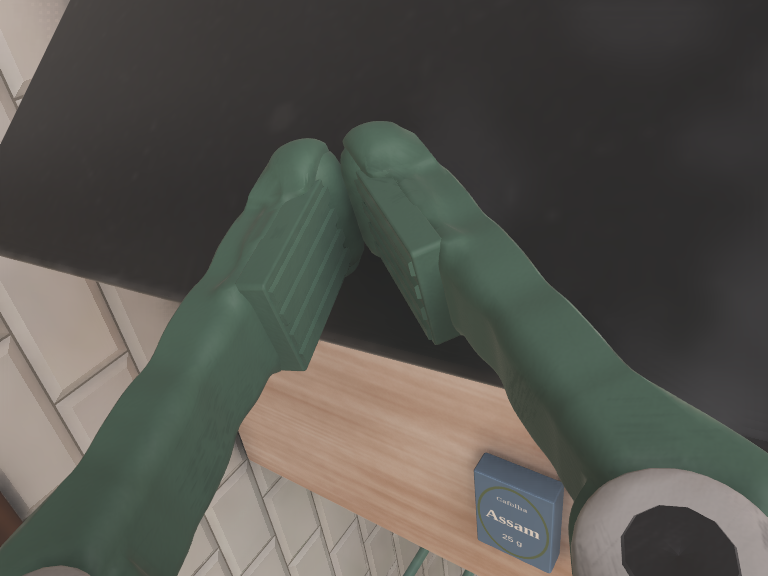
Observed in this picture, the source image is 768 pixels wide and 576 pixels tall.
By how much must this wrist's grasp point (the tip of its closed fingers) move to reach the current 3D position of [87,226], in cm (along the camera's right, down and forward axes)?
(-9.0, 0.1, 7.0)

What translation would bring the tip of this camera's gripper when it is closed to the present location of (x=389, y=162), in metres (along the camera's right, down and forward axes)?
(0.008, -0.001, -0.020)

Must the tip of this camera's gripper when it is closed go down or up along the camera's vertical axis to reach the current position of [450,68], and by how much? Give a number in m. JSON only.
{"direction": "up", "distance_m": 0.031}

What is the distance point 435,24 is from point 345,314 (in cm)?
7.7

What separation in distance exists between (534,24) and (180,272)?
11.1cm

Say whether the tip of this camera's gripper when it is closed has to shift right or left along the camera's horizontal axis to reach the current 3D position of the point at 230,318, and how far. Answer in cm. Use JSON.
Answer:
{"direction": "left", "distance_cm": 1.8}

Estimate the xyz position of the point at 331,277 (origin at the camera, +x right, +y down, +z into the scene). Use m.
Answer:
(-0.010, -0.002, 0.122)

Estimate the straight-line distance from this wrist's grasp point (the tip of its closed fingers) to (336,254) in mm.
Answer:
19

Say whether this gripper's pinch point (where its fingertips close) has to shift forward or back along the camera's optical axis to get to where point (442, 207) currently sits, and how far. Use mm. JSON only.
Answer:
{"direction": "back", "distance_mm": 30}

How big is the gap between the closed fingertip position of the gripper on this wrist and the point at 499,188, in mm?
31

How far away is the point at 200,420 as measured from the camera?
0.09m

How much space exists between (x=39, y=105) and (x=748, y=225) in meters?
0.26

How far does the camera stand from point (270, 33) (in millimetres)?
190

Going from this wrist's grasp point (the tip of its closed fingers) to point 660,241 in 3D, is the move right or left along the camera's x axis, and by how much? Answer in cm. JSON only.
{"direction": "right", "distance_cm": 5.6}

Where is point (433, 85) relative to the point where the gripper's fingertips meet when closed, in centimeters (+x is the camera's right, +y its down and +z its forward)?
(1.9, -2.7, 1.7)

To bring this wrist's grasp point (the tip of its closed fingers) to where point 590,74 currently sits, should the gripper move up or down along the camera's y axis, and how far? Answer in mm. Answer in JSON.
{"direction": "up", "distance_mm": 23}

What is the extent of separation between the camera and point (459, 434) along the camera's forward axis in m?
0.46

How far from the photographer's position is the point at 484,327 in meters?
0.09

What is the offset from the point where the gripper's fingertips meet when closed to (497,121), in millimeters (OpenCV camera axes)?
(32, -15, 4)

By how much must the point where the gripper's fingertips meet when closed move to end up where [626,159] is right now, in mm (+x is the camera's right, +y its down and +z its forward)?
(53, -3, -14)
